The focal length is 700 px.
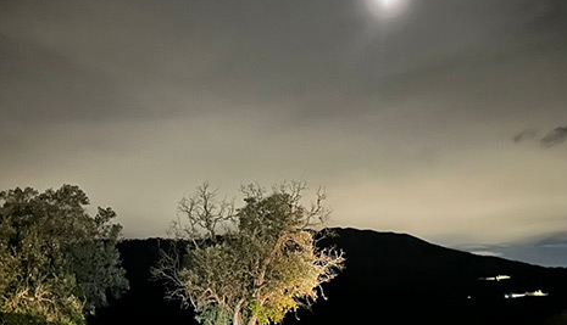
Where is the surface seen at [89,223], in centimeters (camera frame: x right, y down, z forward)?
(-929, 293, 3325)

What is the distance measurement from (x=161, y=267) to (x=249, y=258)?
4.52m

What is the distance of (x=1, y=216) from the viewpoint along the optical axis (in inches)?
1172

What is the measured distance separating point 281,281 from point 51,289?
31.3ft

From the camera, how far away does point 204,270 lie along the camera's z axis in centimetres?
2923

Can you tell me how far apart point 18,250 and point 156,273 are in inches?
235

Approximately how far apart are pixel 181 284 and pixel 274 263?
4034mm

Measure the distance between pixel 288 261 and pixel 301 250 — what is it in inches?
40.7

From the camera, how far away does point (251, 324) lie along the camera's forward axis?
94.8 ft

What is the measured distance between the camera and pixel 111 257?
3413 centimetres

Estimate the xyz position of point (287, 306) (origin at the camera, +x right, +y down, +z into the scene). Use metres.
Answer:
(0.15, 5.95, 28.97)

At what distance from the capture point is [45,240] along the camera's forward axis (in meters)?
31.0

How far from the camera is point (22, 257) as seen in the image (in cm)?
2891

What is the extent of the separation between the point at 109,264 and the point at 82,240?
409cm

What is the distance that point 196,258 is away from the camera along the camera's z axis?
29474 millimetres

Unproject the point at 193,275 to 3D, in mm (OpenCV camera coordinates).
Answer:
(-3739, 4705, 28892)

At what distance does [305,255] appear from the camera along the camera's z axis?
28.9m

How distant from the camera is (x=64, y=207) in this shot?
32.3 m
